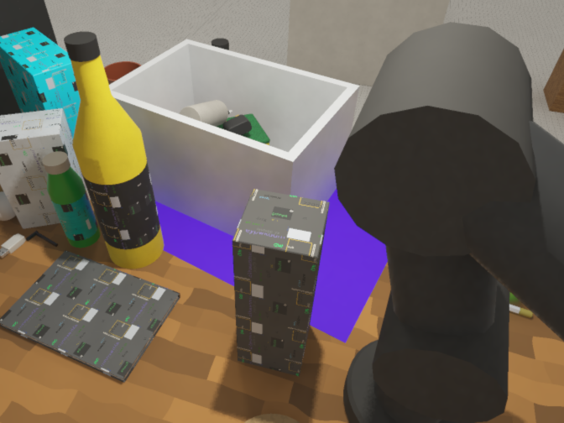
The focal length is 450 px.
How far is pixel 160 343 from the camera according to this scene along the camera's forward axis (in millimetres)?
521

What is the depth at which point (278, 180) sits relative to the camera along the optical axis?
1.752ft

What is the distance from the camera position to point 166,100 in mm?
719

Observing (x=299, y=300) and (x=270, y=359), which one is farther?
(x=270, y=359)

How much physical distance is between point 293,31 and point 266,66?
226.6cm

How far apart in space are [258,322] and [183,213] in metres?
0.285

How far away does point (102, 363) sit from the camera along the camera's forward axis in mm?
488

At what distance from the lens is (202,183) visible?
608mm

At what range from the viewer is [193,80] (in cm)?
76.0

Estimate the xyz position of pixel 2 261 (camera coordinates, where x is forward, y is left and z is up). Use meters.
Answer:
(0.595, 0.385, -0.069)

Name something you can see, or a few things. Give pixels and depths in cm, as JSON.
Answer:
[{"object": "plug", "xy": [11, 245], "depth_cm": 60.3}, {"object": "box", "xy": [276, 277], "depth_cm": 39.0}]

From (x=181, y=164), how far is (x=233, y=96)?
0.191 m

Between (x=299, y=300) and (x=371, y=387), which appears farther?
(x=371, y=387)

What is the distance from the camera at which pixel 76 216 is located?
581mm

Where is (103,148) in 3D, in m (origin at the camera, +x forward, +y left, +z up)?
(0.465, 0.189, 0.066)

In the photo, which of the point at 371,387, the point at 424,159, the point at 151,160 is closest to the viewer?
the point at 424,159

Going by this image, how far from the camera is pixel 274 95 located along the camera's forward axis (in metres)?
0.697

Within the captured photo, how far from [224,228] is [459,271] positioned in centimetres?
40.8
